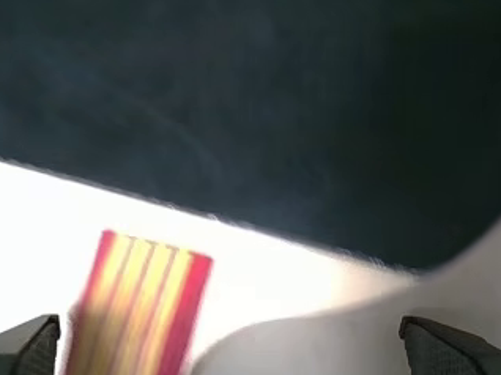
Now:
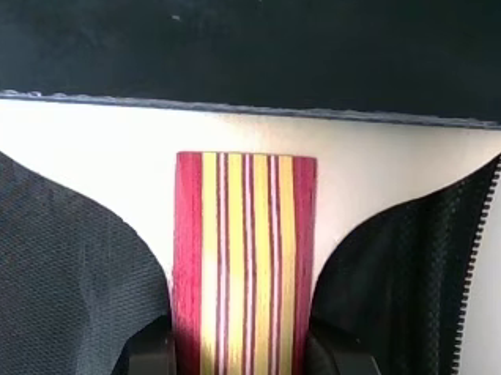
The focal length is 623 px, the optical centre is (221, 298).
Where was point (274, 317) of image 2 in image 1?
moved
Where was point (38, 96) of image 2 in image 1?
moved
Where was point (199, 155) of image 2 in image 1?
moved
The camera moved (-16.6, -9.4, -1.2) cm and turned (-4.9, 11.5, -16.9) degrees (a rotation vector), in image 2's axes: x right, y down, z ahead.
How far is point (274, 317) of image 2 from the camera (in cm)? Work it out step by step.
Same point in image 1: it moved, so can't triangulate
Depth by eye: about 11.2 cm
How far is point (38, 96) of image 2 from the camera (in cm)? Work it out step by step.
Same point in image 1: it moved, so can't triangulate
Depth by eye: about 10.4 cm
